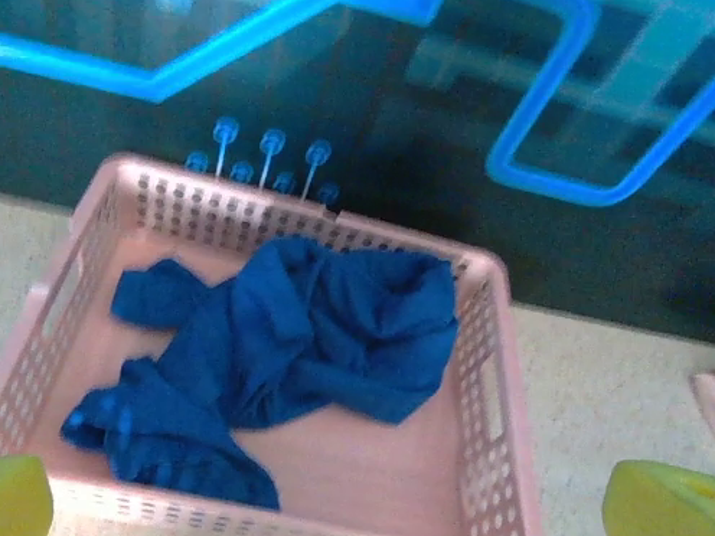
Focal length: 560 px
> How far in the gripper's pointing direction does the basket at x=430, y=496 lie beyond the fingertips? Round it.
About 24 centimeters
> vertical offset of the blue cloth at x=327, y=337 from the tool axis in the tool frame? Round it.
Down 16 centimeters
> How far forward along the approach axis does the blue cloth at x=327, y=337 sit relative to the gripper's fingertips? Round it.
About 30 centimeters
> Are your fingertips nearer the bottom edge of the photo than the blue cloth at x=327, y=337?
Yes
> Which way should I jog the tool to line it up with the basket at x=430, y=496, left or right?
Right
